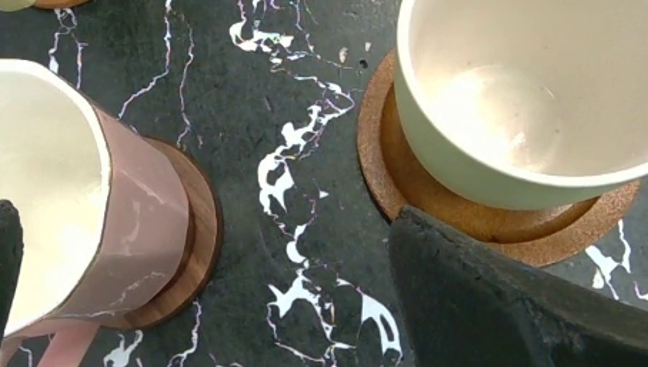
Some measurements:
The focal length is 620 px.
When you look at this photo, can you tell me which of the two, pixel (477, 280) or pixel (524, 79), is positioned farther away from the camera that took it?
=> pixel (524, 79)
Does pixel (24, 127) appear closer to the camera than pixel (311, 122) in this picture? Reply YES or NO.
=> YES
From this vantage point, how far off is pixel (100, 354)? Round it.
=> 27 cm
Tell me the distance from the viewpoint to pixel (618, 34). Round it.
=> 21 cm
